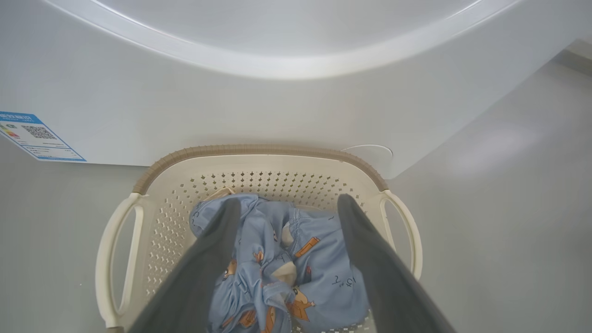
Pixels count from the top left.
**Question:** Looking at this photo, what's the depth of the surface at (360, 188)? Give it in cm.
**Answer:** About 31.5 cm.

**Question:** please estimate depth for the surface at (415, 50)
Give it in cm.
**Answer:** Depth: 19.5 cm.

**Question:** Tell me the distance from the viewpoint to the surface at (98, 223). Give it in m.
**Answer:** 0.321 m from the camera.

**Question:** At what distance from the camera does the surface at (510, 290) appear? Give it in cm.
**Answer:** It's 41.6 cm away.

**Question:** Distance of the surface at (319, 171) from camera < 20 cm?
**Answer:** no

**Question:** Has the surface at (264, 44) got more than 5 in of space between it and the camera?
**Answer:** yes

